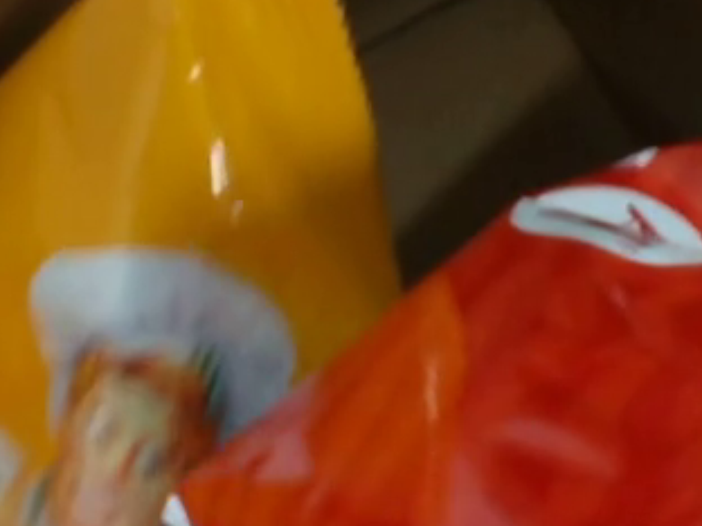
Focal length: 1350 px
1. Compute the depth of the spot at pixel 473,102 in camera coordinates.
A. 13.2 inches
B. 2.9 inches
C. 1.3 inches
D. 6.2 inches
A
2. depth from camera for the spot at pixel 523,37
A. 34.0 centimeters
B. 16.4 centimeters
A
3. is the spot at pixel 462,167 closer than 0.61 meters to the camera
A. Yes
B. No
A
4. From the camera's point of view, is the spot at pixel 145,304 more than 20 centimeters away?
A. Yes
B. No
B
